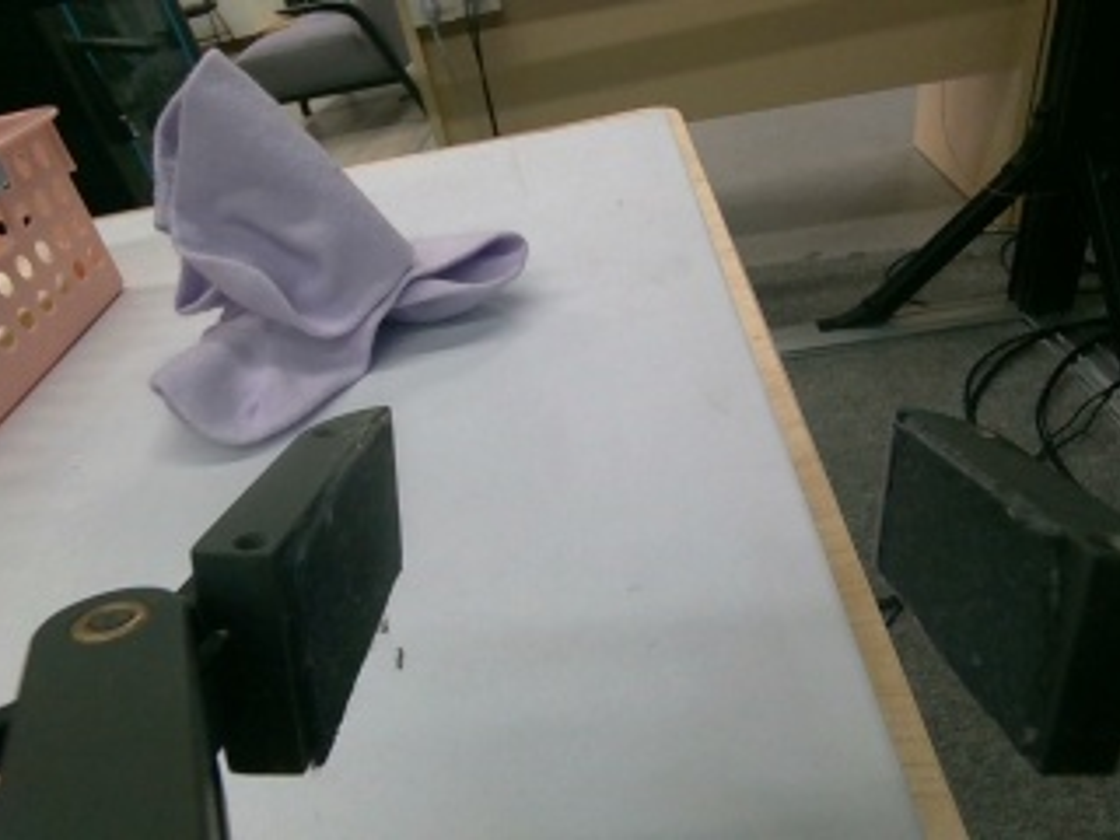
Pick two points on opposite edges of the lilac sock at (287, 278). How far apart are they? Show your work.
Physical span ≈ 9.2 cm
Edge pixels: (196, 428), (348, 181)
Span in the image = √((348 - 196)² + (428 - 181)²) = 290 px
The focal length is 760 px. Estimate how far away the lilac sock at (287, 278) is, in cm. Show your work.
Distance = focal length · physical span / span in the image = 760 · 9.2 / 290 = 24.1 cm
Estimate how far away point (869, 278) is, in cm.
157.4
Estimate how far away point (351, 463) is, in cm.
8.6
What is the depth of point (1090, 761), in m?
0.070
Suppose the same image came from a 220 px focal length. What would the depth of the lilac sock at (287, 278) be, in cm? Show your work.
Distance = focal length · physical span / span in the image = 220 · 9.2 / 290 = 7.0 cm
